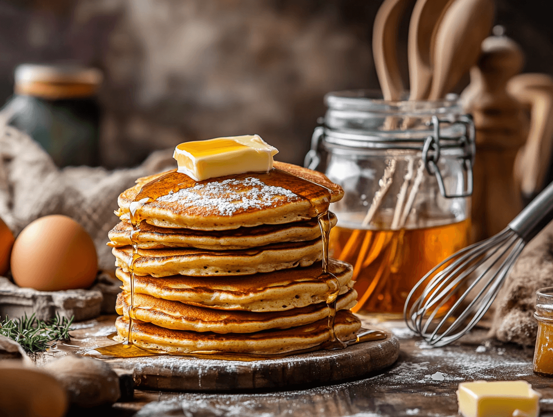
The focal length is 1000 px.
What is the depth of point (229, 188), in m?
0.58
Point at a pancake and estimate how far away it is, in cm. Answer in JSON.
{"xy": [239, 340], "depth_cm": 56.8}
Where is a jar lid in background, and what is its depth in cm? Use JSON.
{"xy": [56, 80], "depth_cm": 88.9}
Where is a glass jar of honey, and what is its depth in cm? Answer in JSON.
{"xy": [395, 188], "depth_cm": 69.1}
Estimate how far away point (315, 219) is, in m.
0.58
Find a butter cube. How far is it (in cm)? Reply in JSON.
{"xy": [224, 157], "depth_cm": 58.5}
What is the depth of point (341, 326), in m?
0.59
